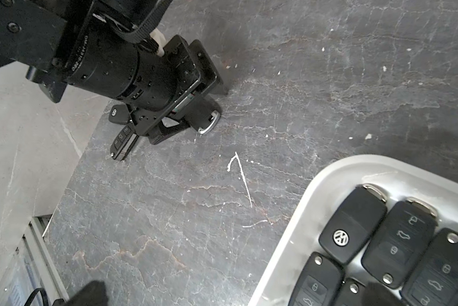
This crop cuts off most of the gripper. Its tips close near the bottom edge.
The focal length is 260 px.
What's the fingertip-to-target distance if the target is the Audi key near 444,278? Use cm. A rough figure will do. -> 18
